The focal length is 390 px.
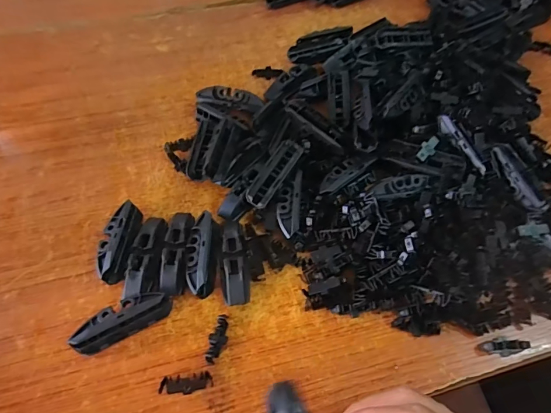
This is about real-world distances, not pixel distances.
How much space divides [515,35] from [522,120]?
0.648 ft

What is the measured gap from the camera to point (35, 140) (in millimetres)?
393

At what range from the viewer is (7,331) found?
29.2 centimetres

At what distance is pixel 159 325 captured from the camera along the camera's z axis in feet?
0.976

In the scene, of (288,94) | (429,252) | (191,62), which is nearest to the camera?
(429,252)

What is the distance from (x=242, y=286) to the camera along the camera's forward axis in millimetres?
301

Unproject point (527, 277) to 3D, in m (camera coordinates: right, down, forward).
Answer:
(0.206, 0.058, 0.322)

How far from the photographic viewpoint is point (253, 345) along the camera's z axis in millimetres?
293

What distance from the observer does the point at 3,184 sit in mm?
364

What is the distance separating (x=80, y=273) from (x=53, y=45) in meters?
0.316

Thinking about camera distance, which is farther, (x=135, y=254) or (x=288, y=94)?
(x=288, y=94)

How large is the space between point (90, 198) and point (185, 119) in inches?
4.95

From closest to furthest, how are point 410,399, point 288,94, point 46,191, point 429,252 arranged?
point 410,399 < point 429,252 < point 46,191 < point 288,94

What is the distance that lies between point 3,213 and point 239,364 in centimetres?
24.6

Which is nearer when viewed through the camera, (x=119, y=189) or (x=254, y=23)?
(x=119, y=189)

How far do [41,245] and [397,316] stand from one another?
296 millimetres

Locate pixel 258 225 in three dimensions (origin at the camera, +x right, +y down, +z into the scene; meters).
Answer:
(-0.015, 0.017, 0.346)

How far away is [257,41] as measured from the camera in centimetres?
49.3

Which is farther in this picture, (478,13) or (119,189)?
(478,13)

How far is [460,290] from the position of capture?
1.020 feet

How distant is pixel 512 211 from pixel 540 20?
1.131ft

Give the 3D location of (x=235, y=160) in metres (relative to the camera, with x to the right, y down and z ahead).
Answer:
(-0.037, -0.042, 0.360)

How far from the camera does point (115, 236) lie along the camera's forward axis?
1.030ft
